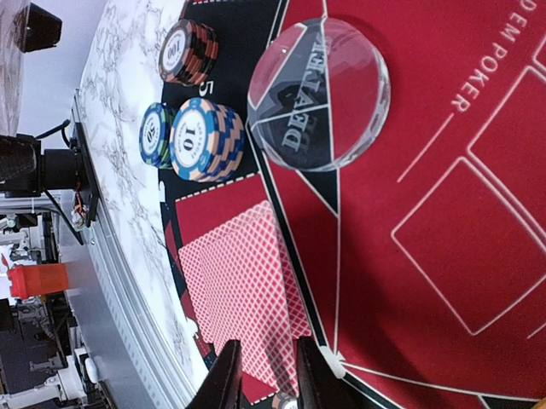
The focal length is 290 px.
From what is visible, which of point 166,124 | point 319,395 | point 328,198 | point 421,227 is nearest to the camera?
point 319,395

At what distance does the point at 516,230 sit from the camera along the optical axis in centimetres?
6.3

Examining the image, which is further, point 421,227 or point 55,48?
point 55,48

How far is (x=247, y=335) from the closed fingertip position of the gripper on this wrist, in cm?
4.2

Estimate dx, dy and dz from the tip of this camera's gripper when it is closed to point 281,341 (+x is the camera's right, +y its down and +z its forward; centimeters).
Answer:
(0.5, 0.7, 2.2)

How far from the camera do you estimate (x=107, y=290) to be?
0.331 metres

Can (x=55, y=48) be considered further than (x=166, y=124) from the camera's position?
Yes

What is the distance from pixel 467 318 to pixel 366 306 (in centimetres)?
3.7

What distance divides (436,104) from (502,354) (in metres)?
0.083

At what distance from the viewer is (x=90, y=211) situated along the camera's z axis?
344mm

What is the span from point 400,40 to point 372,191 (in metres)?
0.055

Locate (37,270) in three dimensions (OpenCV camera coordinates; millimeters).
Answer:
(-590, 176, 587)

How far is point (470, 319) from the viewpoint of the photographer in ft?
0.237

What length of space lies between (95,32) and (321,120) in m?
0.515

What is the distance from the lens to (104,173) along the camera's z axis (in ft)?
1.019

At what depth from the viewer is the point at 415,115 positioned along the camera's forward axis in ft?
0.275

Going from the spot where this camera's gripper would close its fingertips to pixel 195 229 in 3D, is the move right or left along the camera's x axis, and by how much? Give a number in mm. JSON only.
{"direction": "left", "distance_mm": 43}

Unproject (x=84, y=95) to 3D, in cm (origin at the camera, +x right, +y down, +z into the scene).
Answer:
(-31.8, -18.7, 42.4)

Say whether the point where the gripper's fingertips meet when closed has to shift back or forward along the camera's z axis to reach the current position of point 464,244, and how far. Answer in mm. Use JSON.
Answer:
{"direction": "back", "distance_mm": 19}

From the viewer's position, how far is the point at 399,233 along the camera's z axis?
0.090 m

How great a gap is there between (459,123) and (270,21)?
0.325 ft

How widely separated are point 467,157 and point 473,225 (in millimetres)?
20

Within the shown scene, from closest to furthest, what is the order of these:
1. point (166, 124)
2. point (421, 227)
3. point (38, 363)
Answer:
point (421, 227), point (166, 124), point (38, 363)

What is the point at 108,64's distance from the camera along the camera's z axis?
31.7cm

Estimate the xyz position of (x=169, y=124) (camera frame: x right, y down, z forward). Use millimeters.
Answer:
(-56, -45, 162)

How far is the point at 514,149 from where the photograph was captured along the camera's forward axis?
6.3cm

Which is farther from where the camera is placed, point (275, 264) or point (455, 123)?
point (275, 264)
